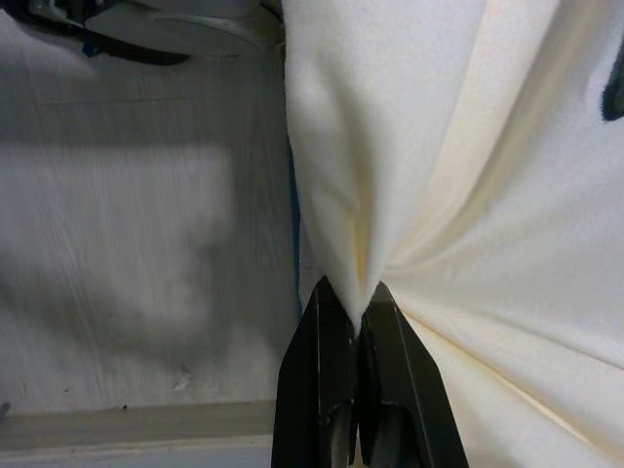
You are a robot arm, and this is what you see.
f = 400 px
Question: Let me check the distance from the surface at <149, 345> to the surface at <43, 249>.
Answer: 0.207m

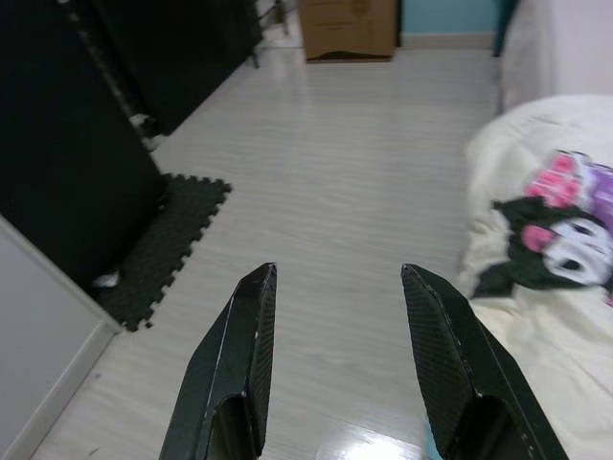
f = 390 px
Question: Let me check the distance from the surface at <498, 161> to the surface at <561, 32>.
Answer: 0.406m

